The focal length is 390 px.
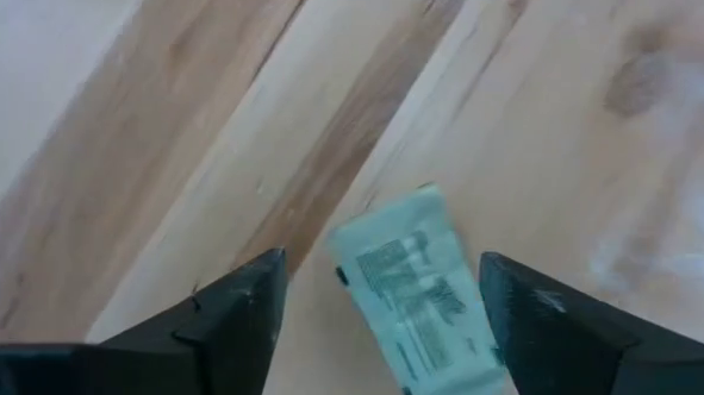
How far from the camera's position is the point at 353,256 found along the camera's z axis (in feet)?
0.390

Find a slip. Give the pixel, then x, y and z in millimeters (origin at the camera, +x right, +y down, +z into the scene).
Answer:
(421, 299), at (22, 32, 119)

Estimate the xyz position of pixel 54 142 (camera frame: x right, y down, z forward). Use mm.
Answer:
(-92, -17, 119)

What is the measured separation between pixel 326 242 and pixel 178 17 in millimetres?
86

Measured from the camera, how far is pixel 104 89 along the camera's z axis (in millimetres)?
121

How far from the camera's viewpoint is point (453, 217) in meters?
0.125

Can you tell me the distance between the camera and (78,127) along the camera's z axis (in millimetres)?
119

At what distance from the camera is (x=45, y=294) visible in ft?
0.378

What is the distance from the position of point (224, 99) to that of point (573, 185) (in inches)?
4.65

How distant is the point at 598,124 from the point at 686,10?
54mm

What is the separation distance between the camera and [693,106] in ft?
0.439

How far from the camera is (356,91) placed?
126 mm

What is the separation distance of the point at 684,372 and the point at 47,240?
15.2 centimetres

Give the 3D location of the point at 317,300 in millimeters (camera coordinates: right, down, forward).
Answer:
(-11, 32, 120)

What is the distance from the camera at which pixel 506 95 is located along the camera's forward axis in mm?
129
